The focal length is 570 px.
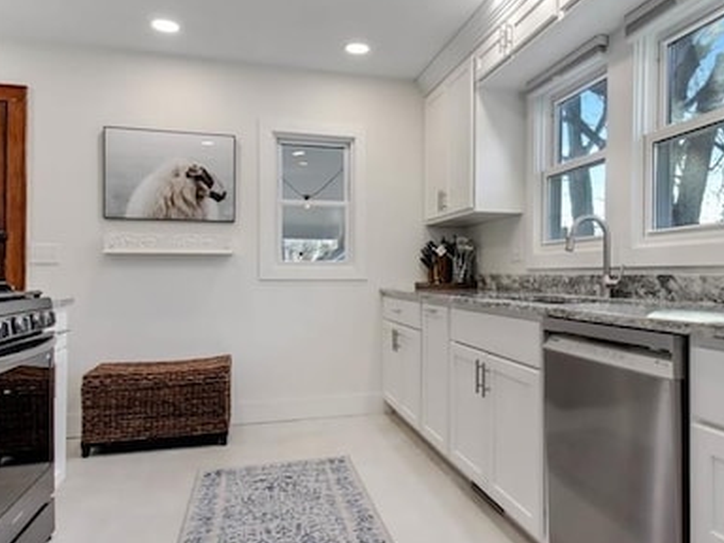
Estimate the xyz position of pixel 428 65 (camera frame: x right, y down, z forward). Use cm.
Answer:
(49, -147, 401)

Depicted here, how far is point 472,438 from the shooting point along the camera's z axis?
253cm

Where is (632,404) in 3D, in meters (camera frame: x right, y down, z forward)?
(0.72, 0.35, 1.43)

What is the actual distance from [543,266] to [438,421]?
1063 millimetres

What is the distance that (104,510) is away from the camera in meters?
2.69

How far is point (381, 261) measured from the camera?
4.34 m

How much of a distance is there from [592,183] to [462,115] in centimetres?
106

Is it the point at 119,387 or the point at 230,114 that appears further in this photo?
the point at 230,114

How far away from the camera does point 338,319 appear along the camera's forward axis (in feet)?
14.0

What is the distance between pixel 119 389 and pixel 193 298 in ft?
2.61

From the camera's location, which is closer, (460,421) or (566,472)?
(566,472)

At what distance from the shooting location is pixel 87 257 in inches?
155

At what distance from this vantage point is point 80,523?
8.40ft

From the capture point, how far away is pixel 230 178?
4087 millimetres

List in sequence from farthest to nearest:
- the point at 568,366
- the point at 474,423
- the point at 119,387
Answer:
the point at 119,387 > the point at 474,423 > the point at 568,366

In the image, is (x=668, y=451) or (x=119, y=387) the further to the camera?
(x=119, y=387)

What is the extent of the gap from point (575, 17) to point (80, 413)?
12.2 feet

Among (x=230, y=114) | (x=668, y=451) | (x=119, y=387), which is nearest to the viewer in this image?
(x=668, y=451)

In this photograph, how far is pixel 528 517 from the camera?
2005 mm

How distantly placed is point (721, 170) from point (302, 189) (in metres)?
2.95

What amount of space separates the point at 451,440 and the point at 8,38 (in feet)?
12.0

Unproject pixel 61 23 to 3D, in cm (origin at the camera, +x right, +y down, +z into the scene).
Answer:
(-176, -147, 361)

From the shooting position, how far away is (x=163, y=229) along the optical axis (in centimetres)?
401
